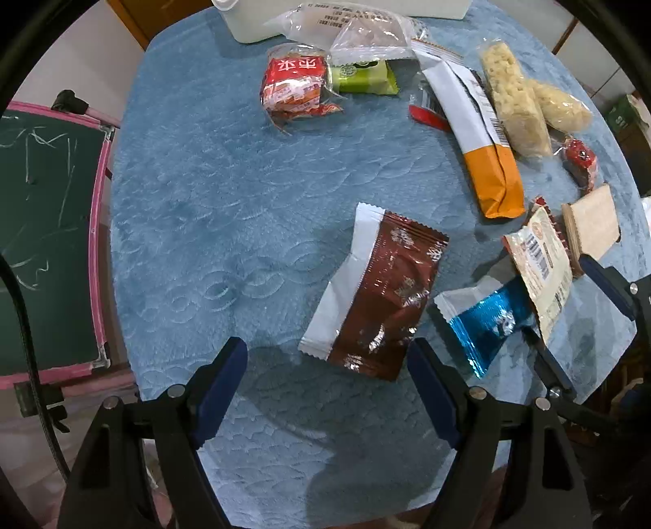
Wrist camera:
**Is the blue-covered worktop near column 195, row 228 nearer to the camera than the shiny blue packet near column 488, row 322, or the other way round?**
the shiny blue packet

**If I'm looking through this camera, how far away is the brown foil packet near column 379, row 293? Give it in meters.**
roughly 0.112 meters

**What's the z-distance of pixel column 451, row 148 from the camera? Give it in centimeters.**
roughly 12.8 centimeters

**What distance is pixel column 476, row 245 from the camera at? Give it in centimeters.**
roughly 12.1 centimeters

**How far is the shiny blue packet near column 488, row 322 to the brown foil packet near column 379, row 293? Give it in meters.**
roughly 0.058 meters

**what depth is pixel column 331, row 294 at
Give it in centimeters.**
roughly 11.6 centimeters

